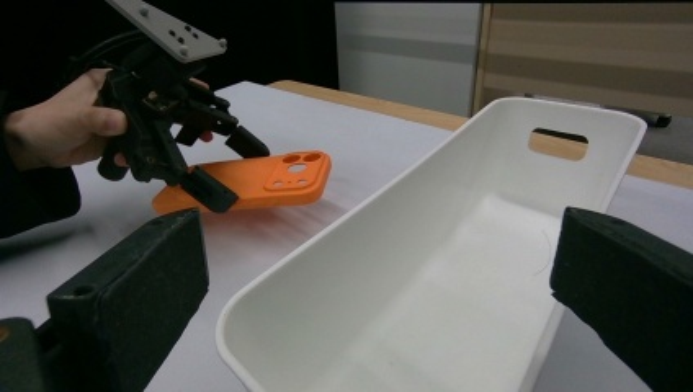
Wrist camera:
- the point at (634, 49) camera depth: 1093 mm
- camera-to-point at (172, 360) distance: 219 mm
- the point at (494, 72) depth: 1386 mm
- distance camera to the point at (245, 247): 303 mm
- further back: the point at (165, 111) or the point at (517, 62): the point at (517, 62)
- point-to-point distance the point at (634, 49)–the point at (494, 72): 430 mm
